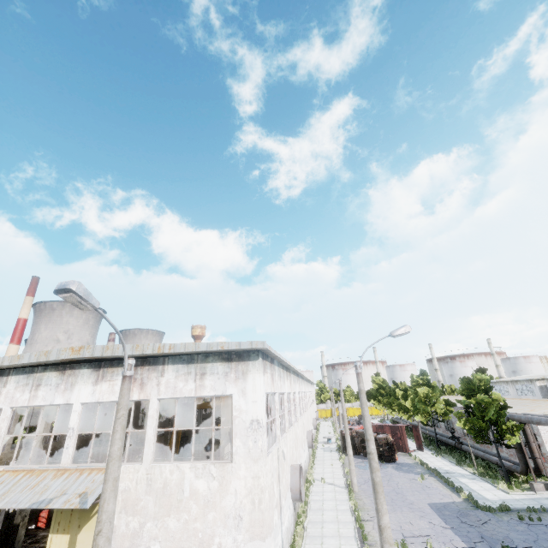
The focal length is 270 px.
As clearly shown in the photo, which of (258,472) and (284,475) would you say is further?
(284,475)

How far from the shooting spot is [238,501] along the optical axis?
1089 cm

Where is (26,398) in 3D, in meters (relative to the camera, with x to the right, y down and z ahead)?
(-12.71, 6.41, 14.09)

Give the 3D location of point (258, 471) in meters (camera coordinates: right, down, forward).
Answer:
(-0.65, 8.04, 11.16)

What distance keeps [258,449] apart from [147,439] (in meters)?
5.10

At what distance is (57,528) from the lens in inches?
456

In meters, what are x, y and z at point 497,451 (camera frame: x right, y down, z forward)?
(19.15, 15.20, 23.44)

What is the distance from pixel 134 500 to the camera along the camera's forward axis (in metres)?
11.5

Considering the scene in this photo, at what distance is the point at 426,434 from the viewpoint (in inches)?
1704

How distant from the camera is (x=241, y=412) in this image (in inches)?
478

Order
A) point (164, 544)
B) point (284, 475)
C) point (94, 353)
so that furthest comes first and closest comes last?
point (284, 475), point (94, 353), point (164, 544)

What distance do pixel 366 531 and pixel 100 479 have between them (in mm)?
15607

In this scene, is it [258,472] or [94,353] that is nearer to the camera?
[258,472]

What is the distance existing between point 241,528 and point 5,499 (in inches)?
381

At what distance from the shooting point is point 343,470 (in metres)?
29.5

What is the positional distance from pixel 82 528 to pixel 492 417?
31.1 metres

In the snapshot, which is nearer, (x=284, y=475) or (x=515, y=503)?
(x=284, y=475)

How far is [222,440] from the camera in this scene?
51.5ft

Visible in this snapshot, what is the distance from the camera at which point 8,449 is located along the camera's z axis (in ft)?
59.7

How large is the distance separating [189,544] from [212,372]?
20.5ft

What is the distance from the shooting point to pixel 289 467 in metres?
18.1

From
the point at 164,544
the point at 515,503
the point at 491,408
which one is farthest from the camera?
the point at 491,408

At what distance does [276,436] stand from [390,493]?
47.2ft
